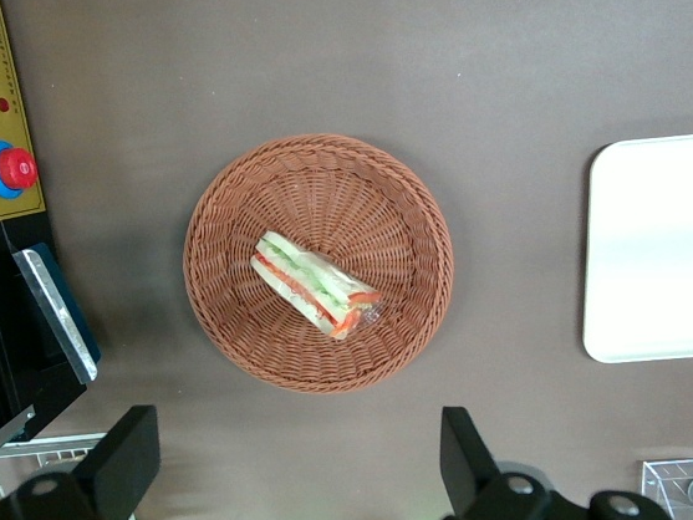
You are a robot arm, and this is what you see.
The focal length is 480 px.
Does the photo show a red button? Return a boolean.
true

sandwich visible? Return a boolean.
true

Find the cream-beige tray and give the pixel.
(667,246)

